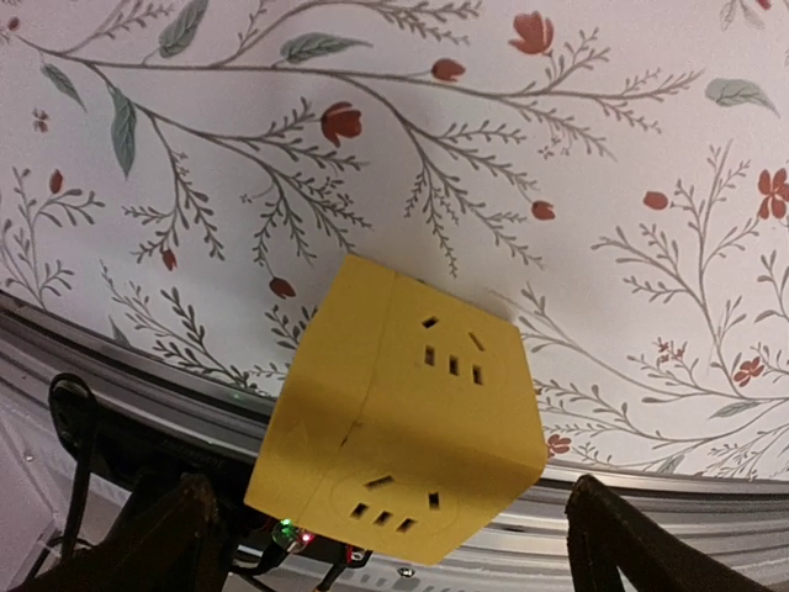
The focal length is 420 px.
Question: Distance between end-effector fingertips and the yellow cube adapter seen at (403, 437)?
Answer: It's 2.8 centimetres.

